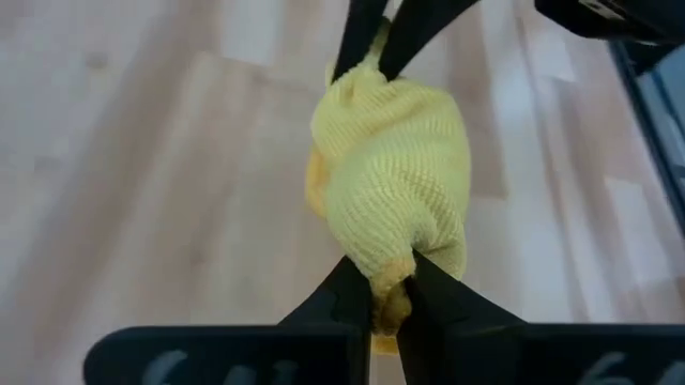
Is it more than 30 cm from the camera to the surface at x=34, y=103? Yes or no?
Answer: No
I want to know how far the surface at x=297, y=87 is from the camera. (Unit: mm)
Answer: ~240 mm
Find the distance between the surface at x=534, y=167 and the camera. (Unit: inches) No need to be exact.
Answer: ~10 in
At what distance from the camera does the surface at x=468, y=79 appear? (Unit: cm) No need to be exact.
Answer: ~29 cm
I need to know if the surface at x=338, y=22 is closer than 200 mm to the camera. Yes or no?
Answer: No
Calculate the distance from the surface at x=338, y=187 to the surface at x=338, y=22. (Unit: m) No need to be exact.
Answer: ~0.23 m
